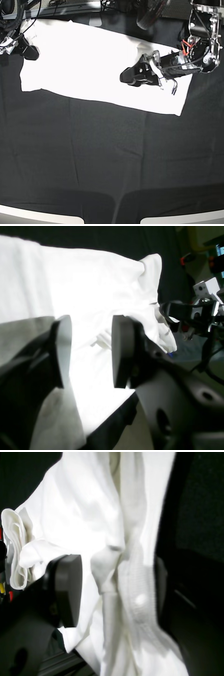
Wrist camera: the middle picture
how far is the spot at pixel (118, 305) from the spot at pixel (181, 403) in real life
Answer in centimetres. ~19.4 cm.
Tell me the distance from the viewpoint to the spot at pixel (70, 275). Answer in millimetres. ~186 mm.
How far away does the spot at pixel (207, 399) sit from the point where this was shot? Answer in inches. ~2.3 in.
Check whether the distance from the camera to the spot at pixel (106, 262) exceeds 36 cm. No.
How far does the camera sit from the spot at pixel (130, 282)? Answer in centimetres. ~28.0 cm.
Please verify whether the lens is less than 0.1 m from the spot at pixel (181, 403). Yes.
